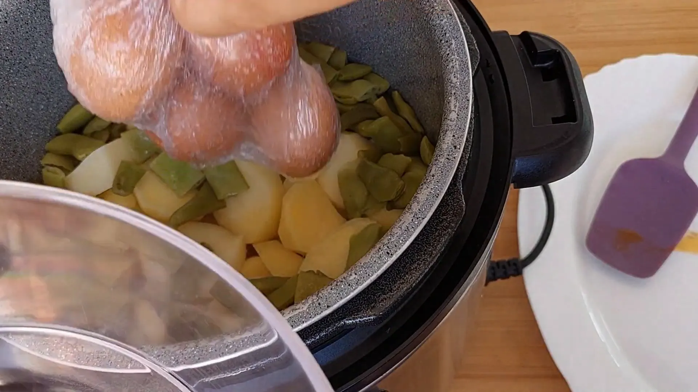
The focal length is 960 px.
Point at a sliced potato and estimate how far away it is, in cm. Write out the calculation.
Pixel: (254, 205)
Edges: (245, 243), (264, 167)
Size in pixels = sqrt((264 - 245)^2 + (243 - 167)^2) = 78 px
True size ≈ 4.2 cm
Depth = focal length * true size / size in pixels = 960 * 4.2 / 78 = 51.7 cm
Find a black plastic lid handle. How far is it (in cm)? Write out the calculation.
Pixel: (544, 108)
Edges: (532, 33), (556, 180)
Size in pixels = sqrt((556 - 532)^2 + (180 - 33)^2) = 149 px
True size ≈ 7.3 cm
Depth = focal length * true size / size in pixels = 960 * 7.3 / 149 = 47.0 cm
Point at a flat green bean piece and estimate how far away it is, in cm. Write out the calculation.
Pixel: (73, 145)
Edges: (46, 145), (103, 145)
Size in pixels = 103 - 46 = 57 px
True size ≈ 3.3 cm
Depth = focal length * true size / size in pixels = 960 * 3.3 / 57 = 55.6 cm
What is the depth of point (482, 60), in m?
0.483
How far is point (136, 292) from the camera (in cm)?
39.2
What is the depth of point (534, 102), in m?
0.476
